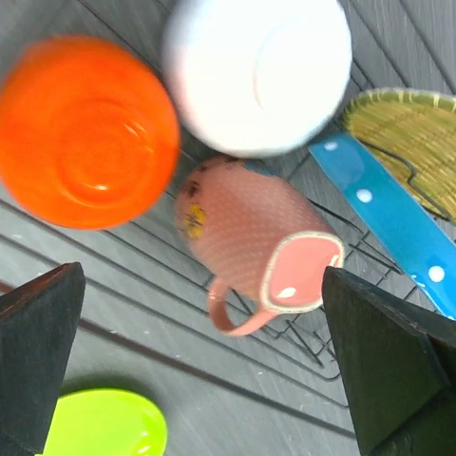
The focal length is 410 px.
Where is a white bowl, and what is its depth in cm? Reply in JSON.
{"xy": [256, 52], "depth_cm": 20.3}
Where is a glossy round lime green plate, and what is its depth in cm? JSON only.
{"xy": [108, 423], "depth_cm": 36.9}
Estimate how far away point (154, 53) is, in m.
0.27
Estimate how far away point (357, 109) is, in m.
0.28
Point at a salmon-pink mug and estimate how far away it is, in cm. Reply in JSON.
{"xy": [259, 237], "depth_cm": 21.4}
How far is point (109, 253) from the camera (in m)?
0.31
